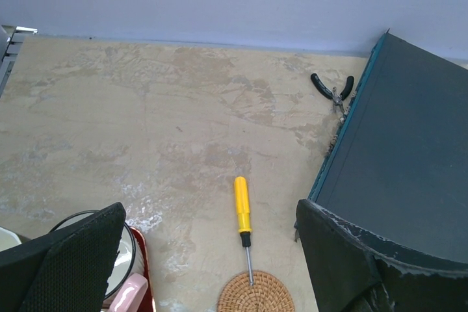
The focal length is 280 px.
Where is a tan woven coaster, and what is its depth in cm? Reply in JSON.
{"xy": [266, 297], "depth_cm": 34.9}
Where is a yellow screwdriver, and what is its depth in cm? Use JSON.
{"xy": [240, 188], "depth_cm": 39.9}
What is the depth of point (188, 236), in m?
0.376
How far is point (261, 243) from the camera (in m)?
0.382
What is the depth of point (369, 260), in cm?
7.6
